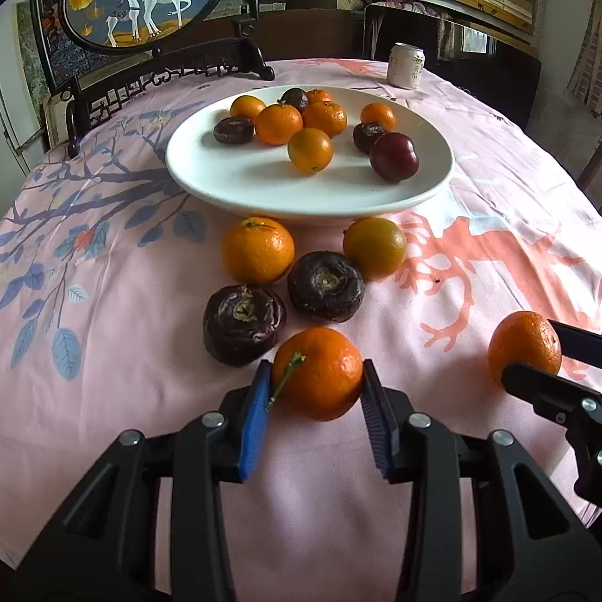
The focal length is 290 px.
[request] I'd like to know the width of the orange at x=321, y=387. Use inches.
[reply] 1.4 inches
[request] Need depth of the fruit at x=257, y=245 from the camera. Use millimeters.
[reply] 144 millimeters
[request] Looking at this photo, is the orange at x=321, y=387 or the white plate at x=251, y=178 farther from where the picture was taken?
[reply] the white plate
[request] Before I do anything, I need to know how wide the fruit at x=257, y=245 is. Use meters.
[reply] 0.040 meters
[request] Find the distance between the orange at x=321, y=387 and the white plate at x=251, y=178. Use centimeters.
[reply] 18.0 centimeters
